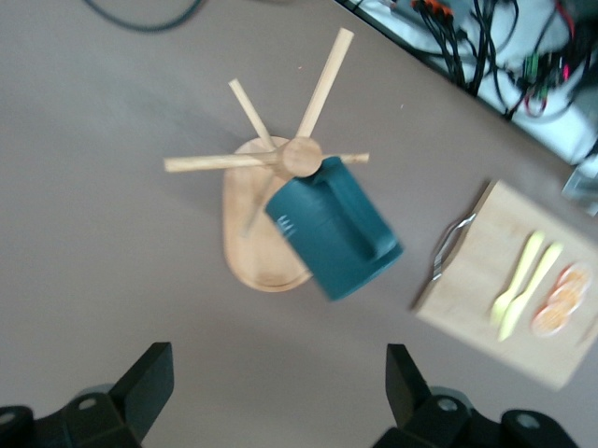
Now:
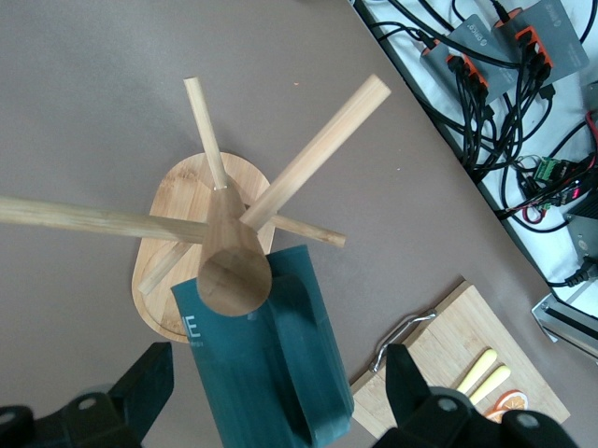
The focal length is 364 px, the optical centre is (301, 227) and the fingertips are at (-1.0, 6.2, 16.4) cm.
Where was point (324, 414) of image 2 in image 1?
[378, 232]
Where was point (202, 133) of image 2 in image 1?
[250, 115]
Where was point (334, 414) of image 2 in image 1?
[384, 232]
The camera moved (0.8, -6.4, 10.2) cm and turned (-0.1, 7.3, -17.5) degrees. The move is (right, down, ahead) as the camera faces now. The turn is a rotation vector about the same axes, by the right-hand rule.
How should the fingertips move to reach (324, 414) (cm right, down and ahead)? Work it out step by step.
Match in image 1: (378, 232)
Lens distortion: small
Without the rotation = (378, 232) rotated by (0.1, -7.3, 17.5) degrees = (326, 247)
Shift in y = 247 - 414 = -167 px
Pixels from centre = 247 - 227 = 20 px
Depth = (focal length · move down - pixels from centre · move ahead) / shift = (364 · (-6.4) - 20 · 10.2) / (-167) = (-2329.6 - 204) / (-167) = -2533.6 / (-167) = 15.2 cm
Right of the camera = (x - centre x) · depth / focal length = (324 - 301) · 15.2 / 364 = 1.0 cm
Down from the camera = (y - centre y) · depth / focal length = (414 - 227) · 15.2 / 364 = 7.8 cm
Offset = (right, down, depth) - fingertips = (1.0, 7.8, 15.2) - (-1.0, 6.2, 16.4) = (2.0, 1.6, -1.2) cm
Between the fingers? maybe
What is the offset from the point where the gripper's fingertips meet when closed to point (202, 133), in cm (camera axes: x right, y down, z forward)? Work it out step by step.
Match in image 1: (250, 115)
Lens distortion: small
Without the rotation = (250, 115) rotated by (0.1, -7.3, 17.5) degrees = (240, 95)
Shift in x = 240 - 202 = 38 px
Pixels from centre = 240 - 301 = -61 px
Depth = (focal length · move right - pixels from centre · move ahead) / shift = (364 · 0.8 - (-61) · 10.2) / 38 = (291.2 - (-622.2)) / 38 = 913.4 / 38 = 24.0 cm
Right of the camera = (x - centre x) · depth / focal length = (202 - 301) · 24.0 / 364 = -6.5 cm
Down from the camera = (y - centre y) · depth / focal length = (133 - 227) · 24.0 / 364 = -6.2 cm
Offset = (right, down, depth) - fingertips = (-6.5, -6.2, 24.0) - (-1.0, 6.2, 16.4) = (-5.5, -12.4, 7.6) cm
Between the fingers? no
